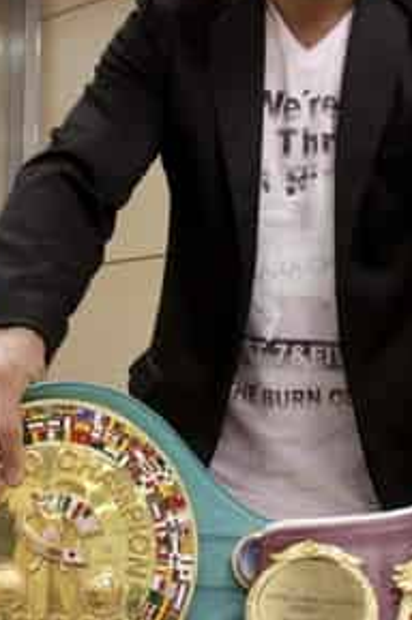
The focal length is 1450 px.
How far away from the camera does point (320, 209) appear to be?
1437 millimetres

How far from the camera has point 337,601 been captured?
40.1 inches

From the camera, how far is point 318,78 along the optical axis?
4.86ft

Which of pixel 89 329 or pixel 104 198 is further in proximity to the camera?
pixel 89 329

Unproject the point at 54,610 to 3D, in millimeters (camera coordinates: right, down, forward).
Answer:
(-115, 228, 1108)

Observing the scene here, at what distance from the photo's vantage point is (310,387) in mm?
1444

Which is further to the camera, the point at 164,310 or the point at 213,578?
the point at 164,310

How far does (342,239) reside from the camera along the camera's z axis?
140 centimetres

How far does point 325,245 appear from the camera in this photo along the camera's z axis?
1431 mm

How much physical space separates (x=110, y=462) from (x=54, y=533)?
7cm

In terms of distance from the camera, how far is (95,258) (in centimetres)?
144

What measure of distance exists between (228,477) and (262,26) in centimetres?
47

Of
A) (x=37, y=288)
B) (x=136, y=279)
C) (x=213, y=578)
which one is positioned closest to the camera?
(x=213, y=578)

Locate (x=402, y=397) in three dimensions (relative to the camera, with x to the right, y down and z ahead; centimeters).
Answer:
(19, 9, 141)

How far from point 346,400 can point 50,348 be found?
12.4 inches

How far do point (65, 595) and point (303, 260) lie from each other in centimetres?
47

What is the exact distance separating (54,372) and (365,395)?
3.07m

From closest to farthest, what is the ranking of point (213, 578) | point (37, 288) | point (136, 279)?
point (213, 578), point (37, 288), point (136, 279)

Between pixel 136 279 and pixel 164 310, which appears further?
pixel 136 279

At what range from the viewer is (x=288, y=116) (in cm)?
147

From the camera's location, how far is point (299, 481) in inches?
56.5

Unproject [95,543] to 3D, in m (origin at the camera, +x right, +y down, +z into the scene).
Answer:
(-0.08, 0.18, 1.11)

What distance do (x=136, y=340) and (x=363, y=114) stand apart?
2.65 metres
